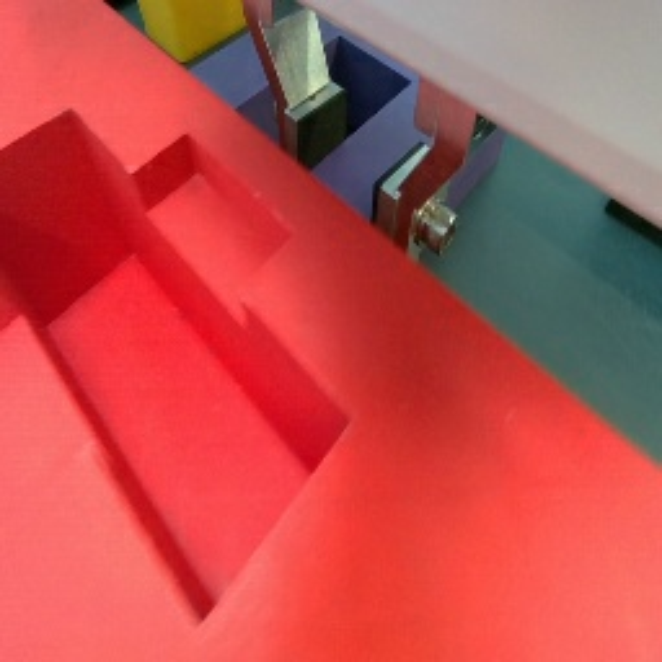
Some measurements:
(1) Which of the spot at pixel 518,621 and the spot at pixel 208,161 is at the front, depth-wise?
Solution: That's the spot at pixel 518,621.
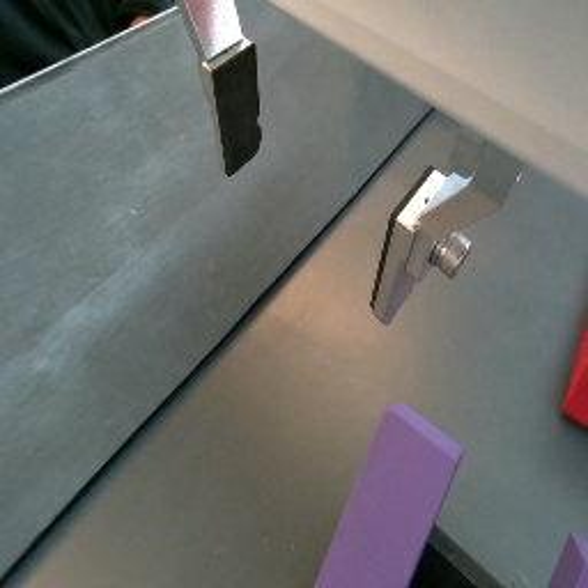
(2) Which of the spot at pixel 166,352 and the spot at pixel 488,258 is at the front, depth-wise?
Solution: That's the spot at pixel 166,352.
